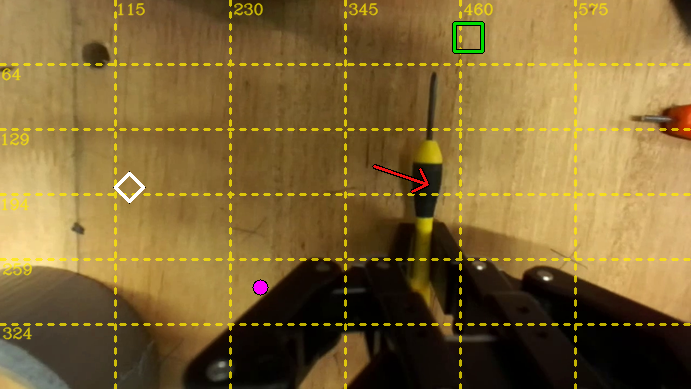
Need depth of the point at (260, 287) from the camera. 6.8 inches
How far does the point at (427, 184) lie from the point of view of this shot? 6.2 inches
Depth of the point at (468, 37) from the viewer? 6.3 inches
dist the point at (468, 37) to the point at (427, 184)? 2.5 inches
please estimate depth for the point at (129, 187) 6.4 inches
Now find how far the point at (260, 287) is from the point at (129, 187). 2.7 inches
